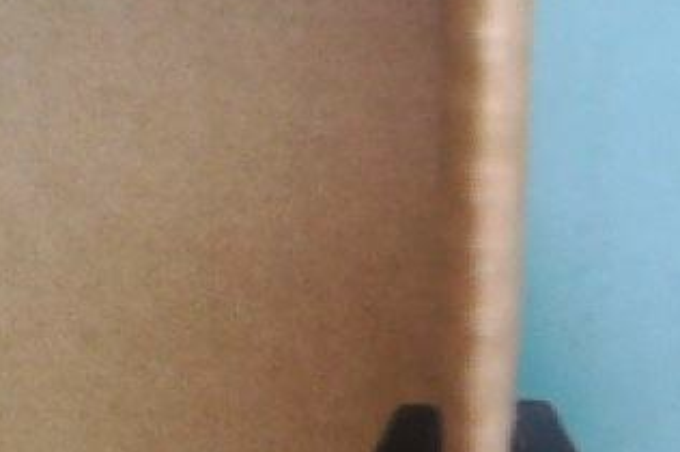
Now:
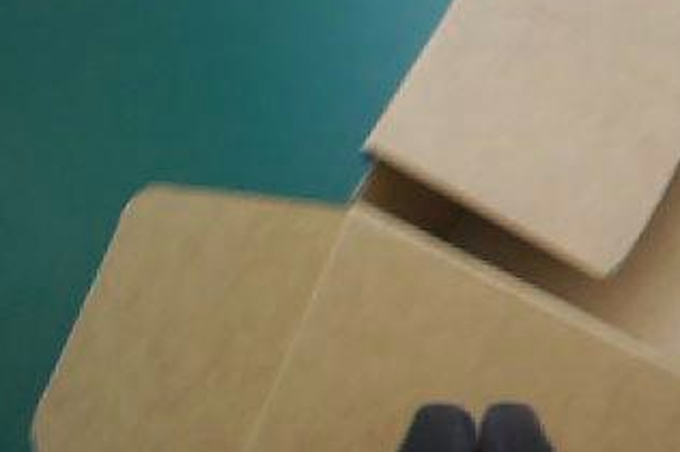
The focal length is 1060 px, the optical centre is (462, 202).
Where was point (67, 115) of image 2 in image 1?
out of view
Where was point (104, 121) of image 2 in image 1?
out of view
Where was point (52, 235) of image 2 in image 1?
out of view
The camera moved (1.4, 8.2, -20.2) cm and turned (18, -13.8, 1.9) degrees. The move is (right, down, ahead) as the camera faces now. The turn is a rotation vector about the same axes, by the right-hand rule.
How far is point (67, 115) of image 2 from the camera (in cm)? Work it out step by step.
Same point in image 1: out of view, so can't triangulate
Estimated depth ~ 52.9 cm
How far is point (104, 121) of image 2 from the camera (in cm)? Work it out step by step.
Same point in image 1: out of view, so can't triangulate
Estimated depth ~ 52.3 cm
